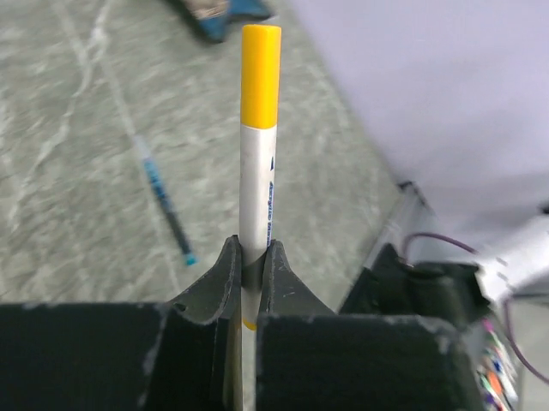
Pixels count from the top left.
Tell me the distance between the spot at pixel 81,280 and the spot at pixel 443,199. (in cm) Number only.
66.3

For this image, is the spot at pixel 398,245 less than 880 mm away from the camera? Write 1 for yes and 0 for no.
1

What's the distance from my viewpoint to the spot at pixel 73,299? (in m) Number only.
0.269

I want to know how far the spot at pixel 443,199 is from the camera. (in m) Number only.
0.691

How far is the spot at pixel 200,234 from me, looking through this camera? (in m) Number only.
0.358

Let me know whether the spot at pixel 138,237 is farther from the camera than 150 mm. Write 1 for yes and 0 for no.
1

